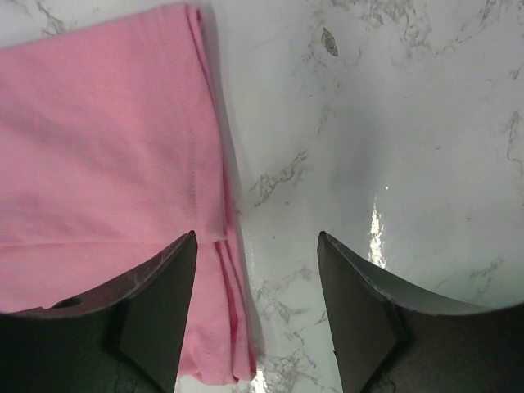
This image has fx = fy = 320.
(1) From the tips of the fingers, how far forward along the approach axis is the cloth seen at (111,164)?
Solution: 5.7 cm
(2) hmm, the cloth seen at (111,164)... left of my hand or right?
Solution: Left
